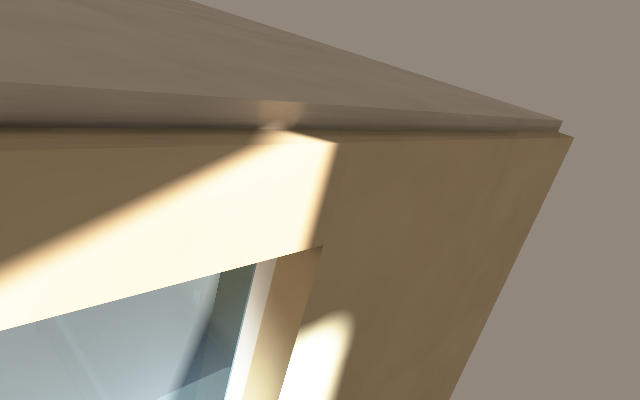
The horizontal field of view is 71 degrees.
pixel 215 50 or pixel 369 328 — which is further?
pixel 369 328

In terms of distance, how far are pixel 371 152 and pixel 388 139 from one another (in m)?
0.069

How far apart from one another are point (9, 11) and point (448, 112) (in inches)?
39.99

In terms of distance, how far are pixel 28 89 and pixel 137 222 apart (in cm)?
19.3

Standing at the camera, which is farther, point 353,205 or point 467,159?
point 467,159

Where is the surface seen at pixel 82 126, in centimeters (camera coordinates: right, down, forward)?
(-29.0, -9.0, 55.1)

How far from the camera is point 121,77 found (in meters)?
0.626

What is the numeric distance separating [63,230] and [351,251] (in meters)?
0.614

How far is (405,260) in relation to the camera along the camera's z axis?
4.055 ft

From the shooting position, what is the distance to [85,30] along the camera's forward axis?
3.028 feet

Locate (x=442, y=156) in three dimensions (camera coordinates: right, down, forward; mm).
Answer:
(304, -108, 1118)

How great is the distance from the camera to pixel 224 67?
3.076 ft

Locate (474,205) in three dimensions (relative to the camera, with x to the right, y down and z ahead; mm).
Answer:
(489, 17, 1427)

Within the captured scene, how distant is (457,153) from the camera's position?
117.1 centimetres

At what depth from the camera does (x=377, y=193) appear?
0.975m

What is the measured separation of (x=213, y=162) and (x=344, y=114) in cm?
35.0

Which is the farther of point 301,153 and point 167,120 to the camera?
point 301,153

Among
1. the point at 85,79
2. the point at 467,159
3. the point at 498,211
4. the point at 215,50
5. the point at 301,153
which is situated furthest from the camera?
the point at 498,211

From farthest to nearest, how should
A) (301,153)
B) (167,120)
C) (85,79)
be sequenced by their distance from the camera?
(301,153), (167,120), (85,79)

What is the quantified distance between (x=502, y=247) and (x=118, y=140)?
1692 millimetres

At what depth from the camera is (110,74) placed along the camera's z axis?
62.6 cm

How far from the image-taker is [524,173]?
5.407 ft

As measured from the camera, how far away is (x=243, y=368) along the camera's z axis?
1156 mm
